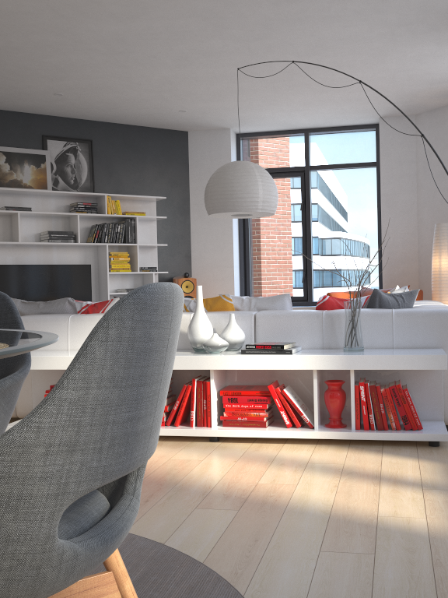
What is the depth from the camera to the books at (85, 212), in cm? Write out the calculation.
Edge pixels: (70, 212), (97, 212)
Actual span across the view: about 33.0 cm
Span in pixels = 97 - 70 = 27 px
Focal length: about 690 px
Distance from the camera = focal length * actual span / span in pixels = 690 * 33.0 / 27 = 843.3 cm
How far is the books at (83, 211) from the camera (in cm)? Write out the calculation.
Edge pixels: (69, 211), (97, 211)
Actual span across the view: about 33.8 cm
Span in pixels = 97 - 69 = 28 px
Distance from the camera = focal length * actual span / span in pixels = 690 * 33.8 / 28 = 832.9 cm
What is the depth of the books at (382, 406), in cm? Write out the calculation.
Edge pixels: (376, 383), (386, 430)
Actual span across the view: about 26.5 cm
Span in pixels = sqrt((386 - 376)^2 + (430 - 383)^2) = 48 px
Distance from the camera = focal length * actual span / span in pixels = 690 * 26.5 / 48 = 380.9 cm
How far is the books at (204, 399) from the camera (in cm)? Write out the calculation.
Edge pixels: (203, 377), (203, 426)
Actual span across the view: about 29.3 cm
Span in pixels = 426 - 377 = 49 px
Distance from the camera = focal length * actual span / span in pixels = 690 * 29.3 / 49 = 412.6 cm
